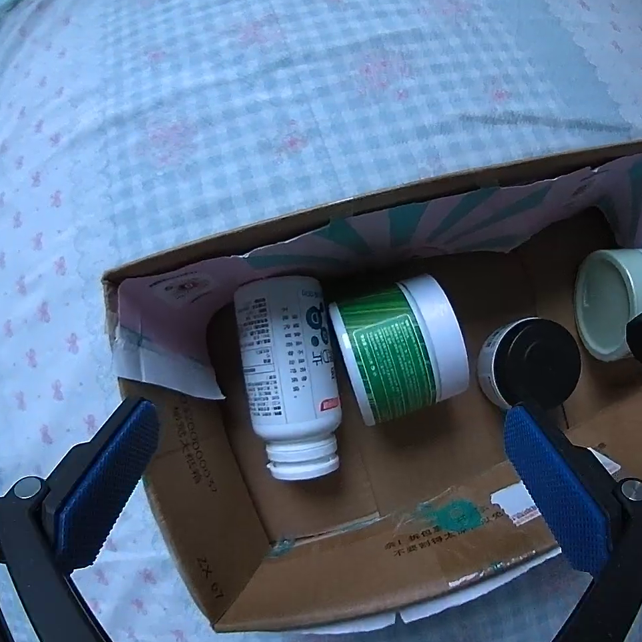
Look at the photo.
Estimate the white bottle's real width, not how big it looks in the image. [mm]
roughly 44 millimeters
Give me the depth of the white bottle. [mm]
roughly 190 millimeters
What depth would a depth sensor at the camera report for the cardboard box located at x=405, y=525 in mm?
roughly 181 millimeters
